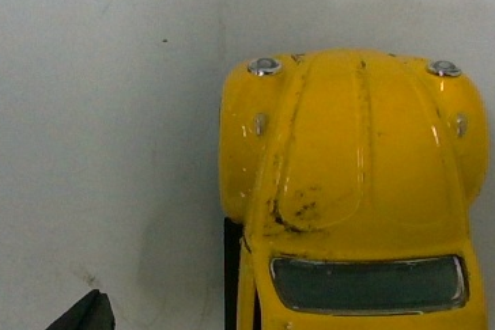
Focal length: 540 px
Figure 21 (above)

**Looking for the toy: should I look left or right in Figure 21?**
right

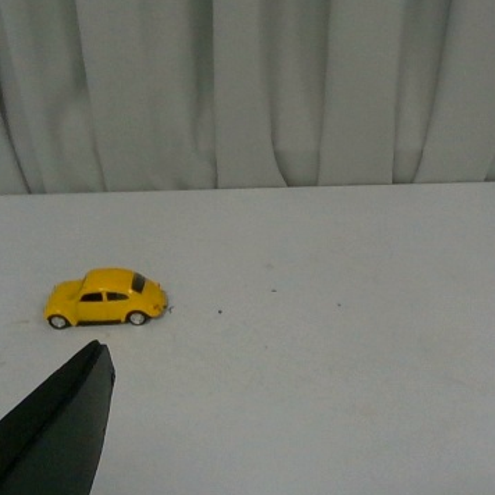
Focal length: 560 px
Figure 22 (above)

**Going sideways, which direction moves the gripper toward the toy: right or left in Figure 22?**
left

